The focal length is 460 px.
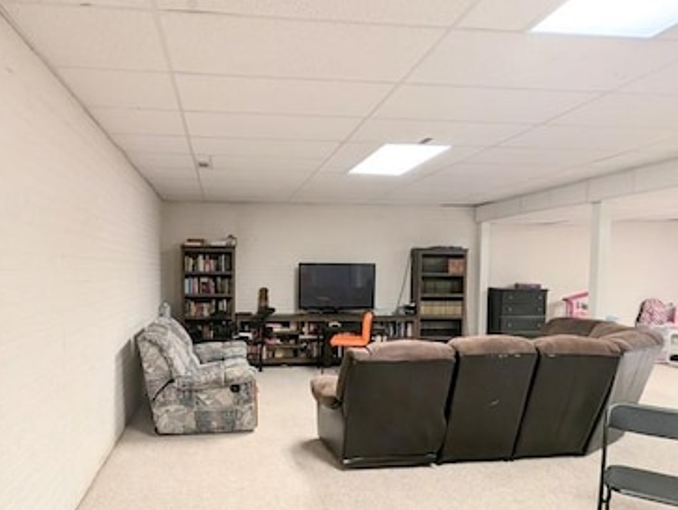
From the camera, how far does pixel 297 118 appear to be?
9.91 ft

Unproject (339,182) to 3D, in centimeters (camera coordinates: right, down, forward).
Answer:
(-5, -77, 520)

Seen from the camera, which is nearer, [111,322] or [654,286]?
[111,322]

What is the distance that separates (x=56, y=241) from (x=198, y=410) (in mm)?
1955

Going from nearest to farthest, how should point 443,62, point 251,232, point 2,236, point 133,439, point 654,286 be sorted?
point 2,236, point 443,62, point 133,439, point 251,232, point 654,286

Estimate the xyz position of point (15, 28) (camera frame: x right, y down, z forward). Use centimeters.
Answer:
(-131, -91, 179)

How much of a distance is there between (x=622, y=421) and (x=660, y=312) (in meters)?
6.56

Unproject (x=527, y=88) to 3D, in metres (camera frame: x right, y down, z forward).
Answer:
(0.97, -0.86, 2.72)

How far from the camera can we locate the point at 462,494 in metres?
2.91

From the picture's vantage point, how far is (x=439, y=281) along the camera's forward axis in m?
7.32

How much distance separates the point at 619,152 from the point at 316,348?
4128 mm

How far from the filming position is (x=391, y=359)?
9.78ft

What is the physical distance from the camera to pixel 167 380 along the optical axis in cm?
352

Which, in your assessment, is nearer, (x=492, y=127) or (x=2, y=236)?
(x=2, y=236)

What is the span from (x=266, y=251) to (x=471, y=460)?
424 cm

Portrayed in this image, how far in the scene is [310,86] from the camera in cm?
251

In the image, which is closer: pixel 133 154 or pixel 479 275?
pixel 133 154

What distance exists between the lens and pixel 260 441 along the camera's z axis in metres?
3.53

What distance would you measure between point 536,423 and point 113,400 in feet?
10.3

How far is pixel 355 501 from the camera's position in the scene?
106 inches

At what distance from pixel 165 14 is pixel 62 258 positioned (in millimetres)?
1334

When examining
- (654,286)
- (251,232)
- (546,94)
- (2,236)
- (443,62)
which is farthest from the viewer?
(654,286)

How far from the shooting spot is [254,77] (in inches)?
92.7
